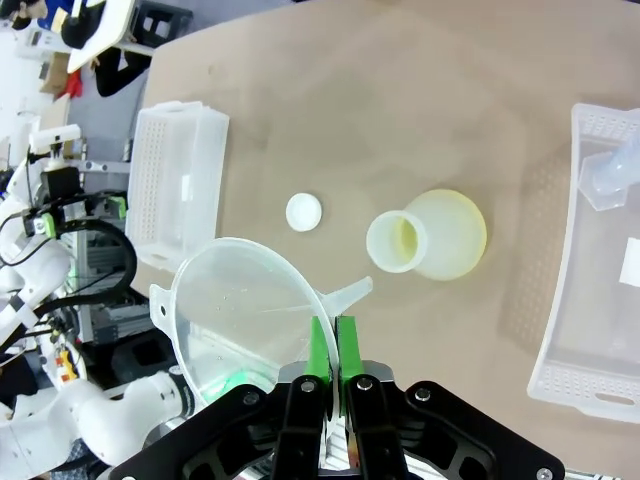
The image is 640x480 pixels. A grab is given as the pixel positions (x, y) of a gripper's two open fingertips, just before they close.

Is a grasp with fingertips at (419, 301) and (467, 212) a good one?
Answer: No

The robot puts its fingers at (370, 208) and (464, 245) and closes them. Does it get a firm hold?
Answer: Yes

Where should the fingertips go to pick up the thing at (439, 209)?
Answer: [[415, 190], [443, 280]]

